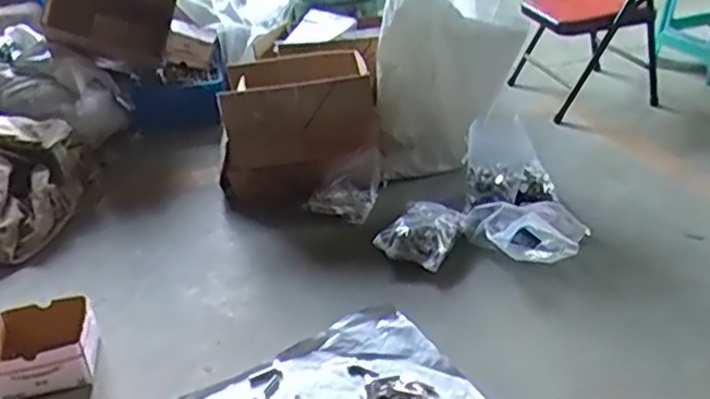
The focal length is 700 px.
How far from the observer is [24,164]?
62.69 inches

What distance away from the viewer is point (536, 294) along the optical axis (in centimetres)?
126.9

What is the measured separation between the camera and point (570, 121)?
1738 mm

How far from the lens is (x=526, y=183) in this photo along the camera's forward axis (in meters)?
1.474

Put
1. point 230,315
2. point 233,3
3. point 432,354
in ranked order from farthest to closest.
point 233,3 → point 230,315 → point 432,354

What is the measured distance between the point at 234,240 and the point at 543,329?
2.218 ft

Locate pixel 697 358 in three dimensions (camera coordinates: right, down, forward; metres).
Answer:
(0.547, 0.253, 1.113)

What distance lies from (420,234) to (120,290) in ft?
1.972

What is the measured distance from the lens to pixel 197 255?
146.6 cm

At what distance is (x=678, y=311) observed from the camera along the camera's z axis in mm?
1159

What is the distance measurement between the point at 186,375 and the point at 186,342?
88 mm

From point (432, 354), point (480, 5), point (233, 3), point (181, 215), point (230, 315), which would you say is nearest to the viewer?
point (432, 354)

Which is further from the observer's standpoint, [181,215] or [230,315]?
[181,215]

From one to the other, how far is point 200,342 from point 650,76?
3.874ft

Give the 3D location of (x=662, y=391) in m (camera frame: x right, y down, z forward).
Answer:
(0.500, 0.312, 1.133)

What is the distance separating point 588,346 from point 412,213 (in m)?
0.414

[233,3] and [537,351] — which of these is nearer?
[537,351]

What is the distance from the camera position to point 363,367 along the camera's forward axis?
1122mm

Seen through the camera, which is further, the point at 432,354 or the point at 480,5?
the point at 480,5

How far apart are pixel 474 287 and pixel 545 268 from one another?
135mm

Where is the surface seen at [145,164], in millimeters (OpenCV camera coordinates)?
(-622, -105, 2069)

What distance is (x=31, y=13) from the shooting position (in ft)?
6.867

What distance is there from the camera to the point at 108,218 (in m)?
1.611
